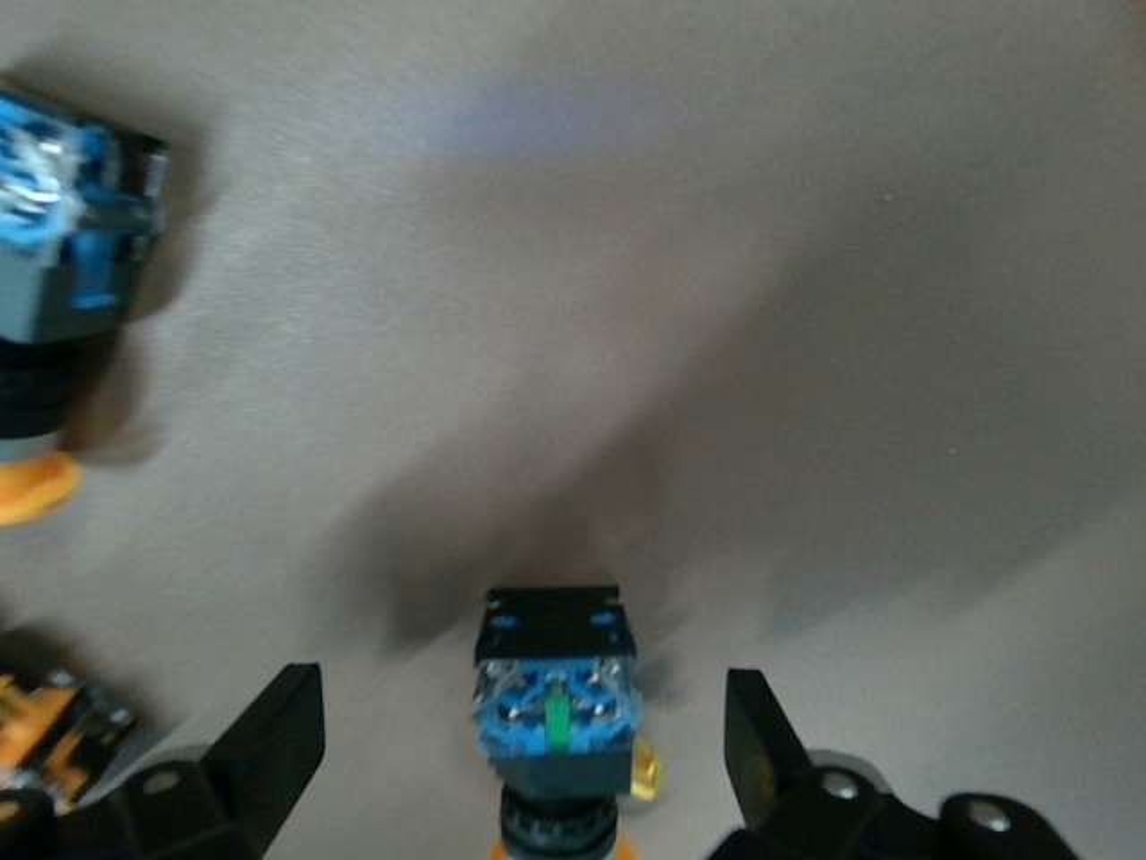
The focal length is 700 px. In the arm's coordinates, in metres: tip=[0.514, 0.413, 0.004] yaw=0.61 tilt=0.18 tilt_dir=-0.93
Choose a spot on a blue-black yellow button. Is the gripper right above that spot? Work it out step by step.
Blue-black yellow button: pixel (555, 690)
Going straight down, the gripper lands at: (531, 685)
Gap right in the image ~ 0.005 m
Gap up in the image ~ 0.010 m
Image right, in the arm's axes = (cos(yaw), sin(yaw)) = (cos(0.61), sin(0.61)) = (0.820, 0.573)
Image up, in the arm's axes = (-sin(yaw), cos(yaw)) = (-0.573, 0.820)
Move = gap right * image right + gap up * image up = 0.005 * (0.820, 0.573) + 0.010 * (-0.573, 0.820) = (-0.002, 0.011) m
Target = tip + move = (0.514, 0.413) + (-0.002, 0.011) = (0.512, 0.424) m
Length of the move = sqrt((-0.002)**2 + 0.011**2) = 0.011 m
Lined up (within 0.02 m)? 0.011 < 0.02, so yes
